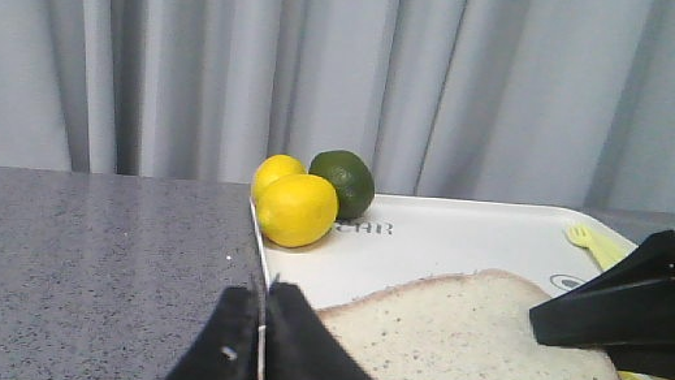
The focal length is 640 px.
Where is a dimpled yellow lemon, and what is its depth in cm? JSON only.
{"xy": [298, 207], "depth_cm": 54.4}
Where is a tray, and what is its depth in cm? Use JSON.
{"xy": [410, 238], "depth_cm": 61.6}
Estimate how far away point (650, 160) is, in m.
0.803
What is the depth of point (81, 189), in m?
0.671
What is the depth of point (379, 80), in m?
0.712
